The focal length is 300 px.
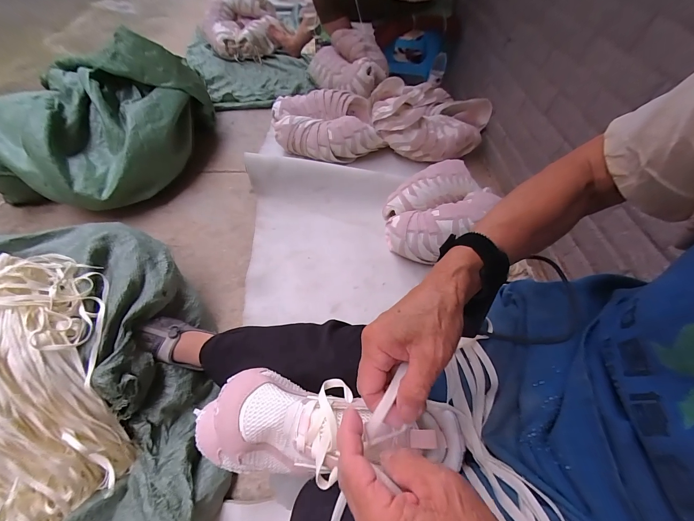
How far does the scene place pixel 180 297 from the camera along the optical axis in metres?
0.675

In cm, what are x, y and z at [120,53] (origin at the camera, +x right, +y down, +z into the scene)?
(-72.2, -65.7, 96.5)

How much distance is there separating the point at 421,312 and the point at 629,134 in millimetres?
233

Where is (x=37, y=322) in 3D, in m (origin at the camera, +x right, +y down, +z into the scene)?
(-0.483, 0.097, 0.475)

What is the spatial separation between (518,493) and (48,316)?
2.226 ft

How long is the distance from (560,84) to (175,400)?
1178 millimetres

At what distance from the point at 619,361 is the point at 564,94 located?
32.52 inches

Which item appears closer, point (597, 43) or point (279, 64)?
point (597, 43)

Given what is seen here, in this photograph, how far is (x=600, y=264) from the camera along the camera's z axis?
67.0 cm

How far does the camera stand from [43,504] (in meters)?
0.468

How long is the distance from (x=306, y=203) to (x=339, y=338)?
0.672 m

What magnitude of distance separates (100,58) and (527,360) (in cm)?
139.1

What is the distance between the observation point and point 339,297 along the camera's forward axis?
79.7 cm

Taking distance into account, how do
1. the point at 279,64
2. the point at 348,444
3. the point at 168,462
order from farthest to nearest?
the point at 279,64 → the point at 168,462 → the point at 348,444

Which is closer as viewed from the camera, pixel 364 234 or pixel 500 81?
pixel 364 234

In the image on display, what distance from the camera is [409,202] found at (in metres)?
0.859

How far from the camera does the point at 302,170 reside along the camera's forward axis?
0.984m

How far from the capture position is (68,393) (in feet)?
1.570

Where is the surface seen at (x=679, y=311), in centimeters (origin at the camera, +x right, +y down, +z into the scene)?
(23.4, 3.6, 21.1)

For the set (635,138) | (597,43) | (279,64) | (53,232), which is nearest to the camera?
(635,138)

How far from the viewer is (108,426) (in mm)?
506

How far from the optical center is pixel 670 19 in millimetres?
572

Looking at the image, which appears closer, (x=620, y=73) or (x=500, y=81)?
(x=620, y=73)
